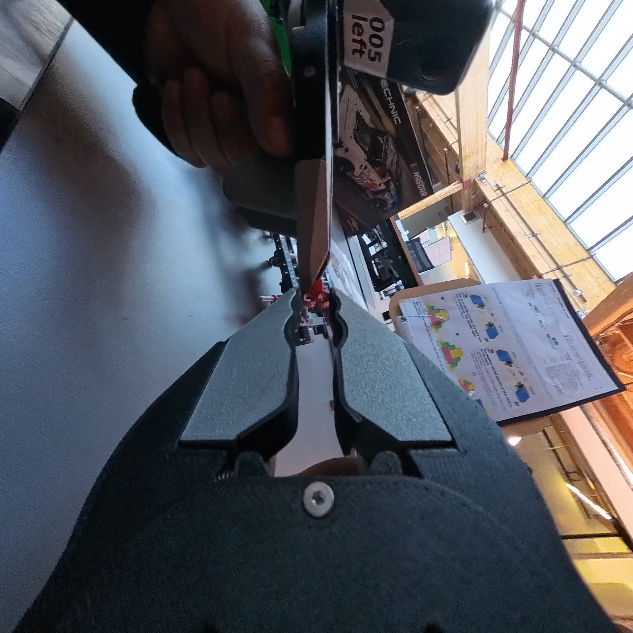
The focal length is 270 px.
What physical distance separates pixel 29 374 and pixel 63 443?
29 mm

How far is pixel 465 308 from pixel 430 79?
0.520 m

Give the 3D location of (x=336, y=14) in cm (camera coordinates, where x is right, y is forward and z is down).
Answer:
(1.0, 13.9, -15.9)

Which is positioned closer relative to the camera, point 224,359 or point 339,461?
point 224,359

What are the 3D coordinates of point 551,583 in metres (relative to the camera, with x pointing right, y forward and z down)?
(0.038, 0.043, 0.043)

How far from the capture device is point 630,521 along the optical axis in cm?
425.7

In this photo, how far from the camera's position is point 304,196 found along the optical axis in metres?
0.131

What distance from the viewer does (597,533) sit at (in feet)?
15.134

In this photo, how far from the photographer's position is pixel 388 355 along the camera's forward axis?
3.54 inches

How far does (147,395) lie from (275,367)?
0.286ft

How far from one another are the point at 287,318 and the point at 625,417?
746.7cm

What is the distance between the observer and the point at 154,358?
141mm

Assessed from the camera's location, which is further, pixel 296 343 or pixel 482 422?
pixel 296 343

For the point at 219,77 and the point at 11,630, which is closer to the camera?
the point at 11,630

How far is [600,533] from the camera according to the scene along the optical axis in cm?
456.9

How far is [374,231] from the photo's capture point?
291.0cm

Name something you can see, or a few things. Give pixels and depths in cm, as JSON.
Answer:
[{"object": "printed sheet", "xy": [514, 346], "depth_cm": 56.3}]

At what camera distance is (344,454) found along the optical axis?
275 millimetres
